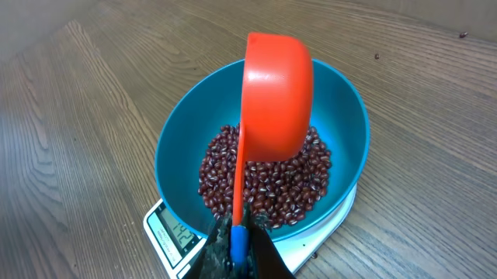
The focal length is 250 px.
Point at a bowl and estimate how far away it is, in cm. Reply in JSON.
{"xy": [206, 109], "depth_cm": 25.7}
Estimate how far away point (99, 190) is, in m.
0.346
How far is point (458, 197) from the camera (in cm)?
21.9
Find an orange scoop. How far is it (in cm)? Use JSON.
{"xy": [276, 88], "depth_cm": 9.7}
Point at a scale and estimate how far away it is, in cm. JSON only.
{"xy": [178, 244], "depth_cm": 25.7}
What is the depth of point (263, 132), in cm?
10.2
